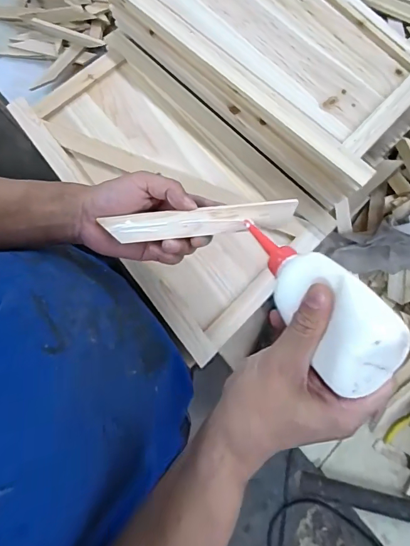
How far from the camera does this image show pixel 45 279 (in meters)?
0.360

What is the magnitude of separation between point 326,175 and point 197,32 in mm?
262

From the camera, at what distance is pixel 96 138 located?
0.530m

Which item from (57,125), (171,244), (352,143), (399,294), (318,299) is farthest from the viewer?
(399,294)

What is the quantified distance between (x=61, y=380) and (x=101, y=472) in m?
0.079

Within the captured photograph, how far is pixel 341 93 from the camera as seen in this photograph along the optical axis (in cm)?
45.2

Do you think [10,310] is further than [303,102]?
No

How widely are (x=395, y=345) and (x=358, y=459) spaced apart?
528 millimetres

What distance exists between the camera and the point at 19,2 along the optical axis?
0.724m

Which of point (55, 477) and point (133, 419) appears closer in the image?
point (55, 477)

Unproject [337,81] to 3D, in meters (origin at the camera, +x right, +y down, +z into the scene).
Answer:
(0.178, -0.259, 0.452)

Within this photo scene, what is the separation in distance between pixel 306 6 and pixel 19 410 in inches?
21.95

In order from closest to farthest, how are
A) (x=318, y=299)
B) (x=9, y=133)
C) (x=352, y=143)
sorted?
(x=318, y=299)
(x=352, y=143)
(x=9, y=133)

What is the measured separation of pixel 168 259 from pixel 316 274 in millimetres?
168

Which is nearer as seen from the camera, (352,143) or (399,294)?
(352,143)

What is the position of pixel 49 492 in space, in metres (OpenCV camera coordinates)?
(-0.097, 0.126, 0.292)

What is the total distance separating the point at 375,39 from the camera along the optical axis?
1.498 feet

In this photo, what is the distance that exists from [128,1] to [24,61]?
0.408 metres

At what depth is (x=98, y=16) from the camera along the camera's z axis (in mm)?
660

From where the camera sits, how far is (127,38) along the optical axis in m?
0.531

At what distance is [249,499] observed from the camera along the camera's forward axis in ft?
4.460

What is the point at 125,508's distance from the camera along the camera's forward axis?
0.362 metres

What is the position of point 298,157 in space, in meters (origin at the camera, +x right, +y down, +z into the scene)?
(0.128, -0.165, 0.495)
